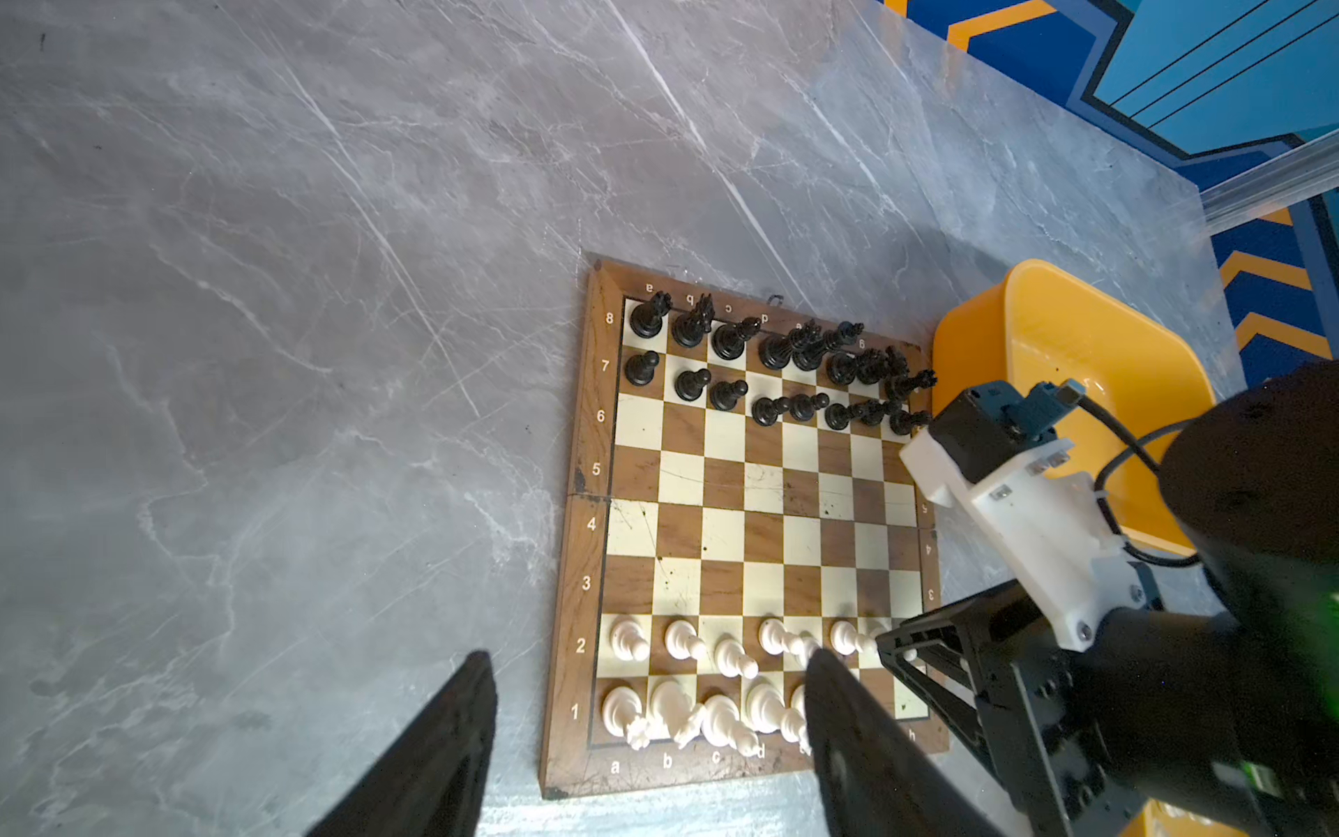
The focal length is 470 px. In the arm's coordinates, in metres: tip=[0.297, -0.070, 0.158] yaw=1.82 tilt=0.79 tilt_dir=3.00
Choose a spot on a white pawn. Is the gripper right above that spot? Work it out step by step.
White pawn: pixel (722, 727)
Going straight down, the gripper lands at: (537, 598)
Gap right in the image ≈ 0.083 m
Gap up in the image ≈ -0.054 m
Image right, in the arm's axes = (cos(yaw), sin(yaw)) = (cos(1.82), sin(1.82)) = (-0.247, 0.969)
Image up, in the arm's axes = (-sin(yaw), cos(yaw)) = (-0.969, -0.247)
Move = gap right × image right + gap up × image up = 0.083 × (-0.247, 0.969) + (-0.054) × (-0.969, -0.247) = (0.032, 0.094) m
Target = tip + move = (0.297, -0.070) + (0.032, 0.094) = (0.329, 0.024) m
Length of the move = √(0.032² + 0.094²) = 0.099 m
Lined up (within 0.02 m)? 0.099 ≥ 0.02, so no
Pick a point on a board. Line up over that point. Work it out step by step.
Board: pixel (732, 521)
Going straight down, the gripper lands at: (537, 598)
Gap right in the image ≈ 0.100 m
Gap up in the image ≈ 0.035 m
Image right, in the arm's axes = (cos(yaw), sin(yaw)) = (cos(1.82), sin(1.82)) = (-0.247, 0.969)
Image up, in the arm's axes = (-sin(yaw), cos(yaw)) = (-0.969, -0.247)
Move = gap right × image right + gap up × image up = 0.100 × (-0.247, 0.969) + 0.035 × (-0.969, -0.247) = (-0.059, 0.088) m
Target = tip + move = (0.297, -0.070) + (-0.059, 0.088) = (0.238, 0.018) m
Length of the move = √((-0.059)² + 0.088²) = 0.106 m
Already lined up (within 0.02 m)? 0.106 ≥ 0.02, so no
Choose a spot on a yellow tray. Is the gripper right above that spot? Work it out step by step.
Yellow tray: pixel (1039, 329)
Going straight down, the gripper lands at: (537, 598)
Gap right in the image ≈ 0.385 m
Gap up in the image ≈ 0.178 m
Image right, in the arm's axes = (cos(yaw), sin(yaw)) = (cos(1.82), sin(1.82)) = (-0.247, 0.969)
Image up, in the arm's axes = (-sin(yaw), cos(yaw)) = (-0.969, -0.247)
Move = gap right × image right + gap up × image up = 0.385 × (-0.247, 0.969) + 0.178 × (-0.969, -0.247) = (-0.268, 0.329) m
Target = tip + move = (0.297, -0.070) + (-0.268, 0.329) = (0.029, 0.259) m
Length of the move = √((-0.268)² + 0.329²) = 0.424 m
Lined up (within 0.02 m)? 0.424 ≥ 0.02, so no
